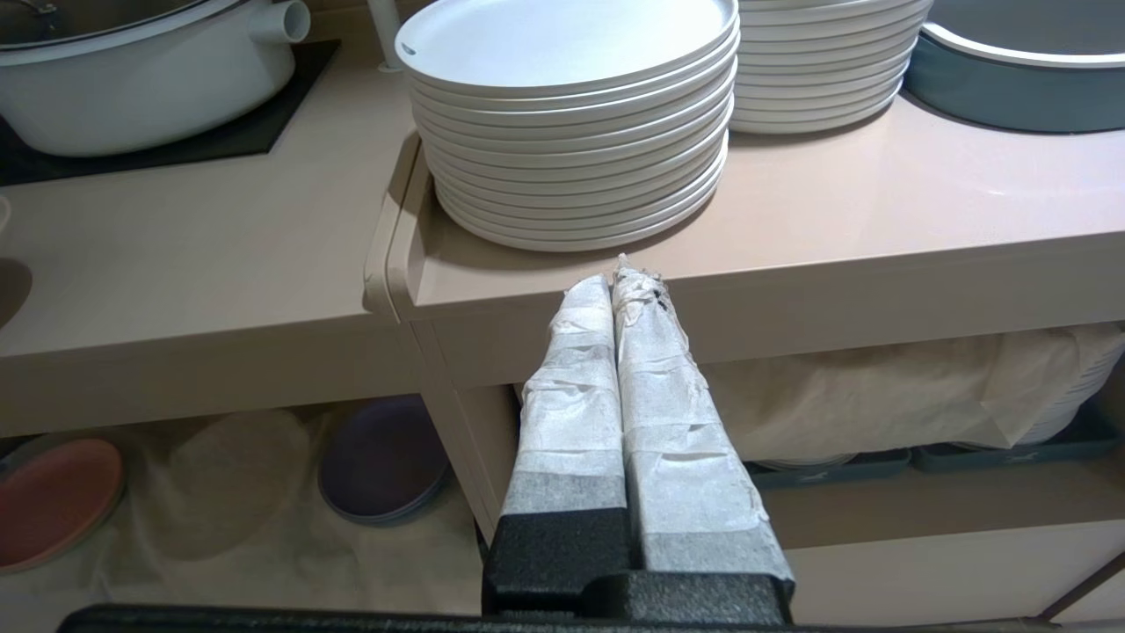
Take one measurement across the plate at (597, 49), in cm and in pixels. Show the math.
Real span: about 20.3 cm
Opposite edges: (396, 49), (711, 49)
Apparent span = 711 - 396 = 315 px
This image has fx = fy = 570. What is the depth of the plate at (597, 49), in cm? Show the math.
Distance from the camera = focal length * real span / apparent span = 570 * 20.3 / 315 = 36.7 cm
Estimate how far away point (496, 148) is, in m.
0.342
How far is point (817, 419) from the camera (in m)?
0.655
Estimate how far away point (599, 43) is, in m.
0.348
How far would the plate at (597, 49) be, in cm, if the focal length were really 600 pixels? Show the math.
Distance from the camera = focal length * real span / apparent span = 600 * 20.3 / 315 = 38.7 cm
